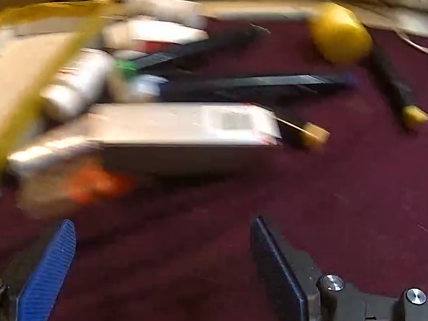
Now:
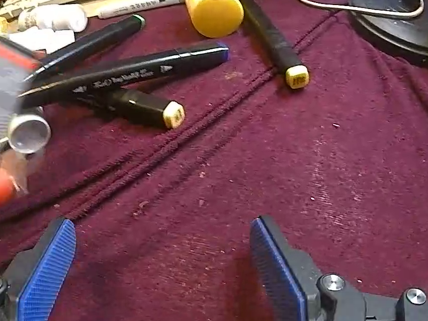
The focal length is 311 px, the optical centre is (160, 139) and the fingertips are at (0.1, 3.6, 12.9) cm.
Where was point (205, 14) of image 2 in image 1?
[334, 40]
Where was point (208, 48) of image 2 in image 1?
[338, 75]
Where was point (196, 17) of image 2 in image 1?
[324, 41]
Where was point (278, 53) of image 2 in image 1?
[399, 92]
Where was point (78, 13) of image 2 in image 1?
[190, 10]
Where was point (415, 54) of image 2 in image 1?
out of view
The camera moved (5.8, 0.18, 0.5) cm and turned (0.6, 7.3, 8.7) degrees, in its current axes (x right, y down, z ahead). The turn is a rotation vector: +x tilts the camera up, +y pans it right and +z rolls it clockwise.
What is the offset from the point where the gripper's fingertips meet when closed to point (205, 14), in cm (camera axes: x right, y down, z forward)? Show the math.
Match in image 1: (334, 40)
Lens distortion: too large to triangulate
Estimated depth ~ 21.1 cm
Right of the camera ~ 3.2 cm
Down from the camera ~ -9.1 cm
Offset = (right, down, depth) - fingertips = (3.2, -9.1, 21.1) - (0.1, 3.6, 12.9) = (3.1, -12.7, 8.2) cm
Is that point where the fingertips would close? no
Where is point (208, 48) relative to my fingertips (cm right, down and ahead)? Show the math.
Match in image 1: (338, 75)
Lens distortion: too large to triangulate
Estimated depth ~ 19.7 cm
Right of the camera ~ 3.1 cm
Down from the camera ~ -6.0 cm
Offset = (right, down, depth) - fingertips = (3.1, -6.0, 19.7) - (0.1, 3.6, 12.9) = (3.0, -9.6, 6.8) cm
Is that point where the fingertips would close? no
